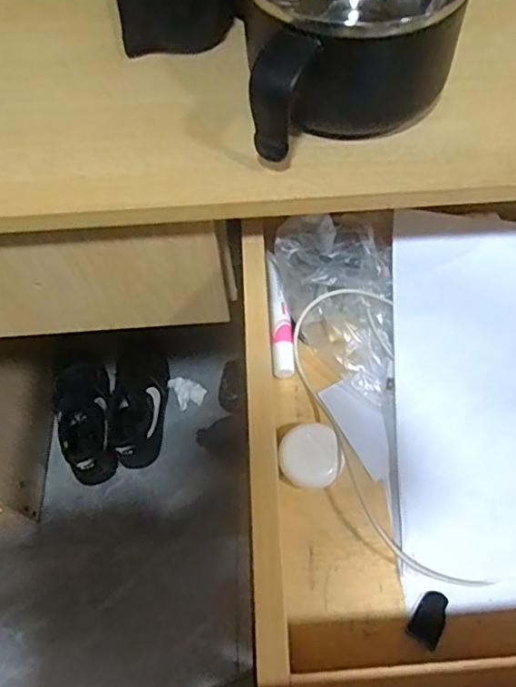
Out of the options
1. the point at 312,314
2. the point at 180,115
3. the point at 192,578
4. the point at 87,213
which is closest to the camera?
the point at 87,213

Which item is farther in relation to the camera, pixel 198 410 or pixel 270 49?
pixel 198 410

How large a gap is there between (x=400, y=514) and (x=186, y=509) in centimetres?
67.2

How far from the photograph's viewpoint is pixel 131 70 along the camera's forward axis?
1.436 feet

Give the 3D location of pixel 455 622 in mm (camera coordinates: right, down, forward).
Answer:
(129, 182, 352)

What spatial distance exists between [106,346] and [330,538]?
0.808 metres

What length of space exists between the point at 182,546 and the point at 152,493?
4.46 inches

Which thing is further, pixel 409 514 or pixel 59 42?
pixel 59 42

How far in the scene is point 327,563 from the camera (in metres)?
0.379

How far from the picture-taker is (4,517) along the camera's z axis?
100.3 cm

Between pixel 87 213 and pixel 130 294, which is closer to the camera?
pixel 87 213

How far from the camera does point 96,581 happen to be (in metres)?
0.958

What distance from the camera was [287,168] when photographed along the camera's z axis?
0.378m

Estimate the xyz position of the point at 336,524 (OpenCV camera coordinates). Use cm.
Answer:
(5.7, 12.9, 39.1)

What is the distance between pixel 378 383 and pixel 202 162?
213 mm

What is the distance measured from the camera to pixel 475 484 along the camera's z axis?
38.7 cm

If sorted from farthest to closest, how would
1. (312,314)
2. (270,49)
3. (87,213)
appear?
(312,314) > (87,213) > (270,49)

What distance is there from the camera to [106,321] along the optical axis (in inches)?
20.20

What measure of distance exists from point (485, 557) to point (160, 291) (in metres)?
0.321

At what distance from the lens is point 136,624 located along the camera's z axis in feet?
2.993

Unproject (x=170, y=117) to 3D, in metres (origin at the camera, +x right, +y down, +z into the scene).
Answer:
(-0.062, -0.163, 0.407)

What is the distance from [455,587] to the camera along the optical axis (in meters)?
0.360

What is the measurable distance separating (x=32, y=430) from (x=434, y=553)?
2.680 ft
